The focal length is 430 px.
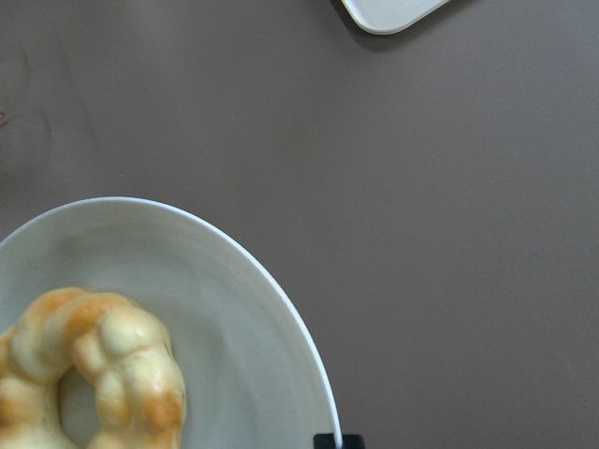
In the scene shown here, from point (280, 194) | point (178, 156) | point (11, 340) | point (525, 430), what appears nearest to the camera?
point (11, 340)

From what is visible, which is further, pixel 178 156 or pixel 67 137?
pixel 67 137

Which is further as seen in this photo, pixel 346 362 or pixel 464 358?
pixel 346 362

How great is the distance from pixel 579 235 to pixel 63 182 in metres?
0.48

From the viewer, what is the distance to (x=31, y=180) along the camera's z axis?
46.8 cm

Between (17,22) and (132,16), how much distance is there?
16.6cm

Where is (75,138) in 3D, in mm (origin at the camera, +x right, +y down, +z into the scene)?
(-240, -90, 460)

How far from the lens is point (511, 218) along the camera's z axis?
1.069ft

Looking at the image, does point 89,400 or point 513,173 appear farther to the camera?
point 513,173

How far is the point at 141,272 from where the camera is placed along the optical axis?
20.0 cm

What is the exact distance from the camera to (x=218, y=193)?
40.1 centimetres

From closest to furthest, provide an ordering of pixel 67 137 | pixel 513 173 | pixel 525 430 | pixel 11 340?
pixel 11 340 → pixel 525 430 → pixel 513 173 → pixel 67 137

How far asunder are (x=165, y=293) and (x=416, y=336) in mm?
209

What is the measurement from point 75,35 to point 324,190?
347 millimetres

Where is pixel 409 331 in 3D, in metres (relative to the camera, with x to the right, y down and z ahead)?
(0.084, 0.084, 0.334)

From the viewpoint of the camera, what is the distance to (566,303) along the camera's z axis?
306 mm

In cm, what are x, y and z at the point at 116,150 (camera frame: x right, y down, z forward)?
(-18.8, -7.5, 44.2)

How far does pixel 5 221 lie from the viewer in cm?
47.0

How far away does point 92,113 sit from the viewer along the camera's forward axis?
458 millimetres

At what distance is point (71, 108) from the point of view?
46.8cm

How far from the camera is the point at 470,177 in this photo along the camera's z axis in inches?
13.34

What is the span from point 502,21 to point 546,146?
0.11 meters

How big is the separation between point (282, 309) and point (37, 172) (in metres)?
0.41
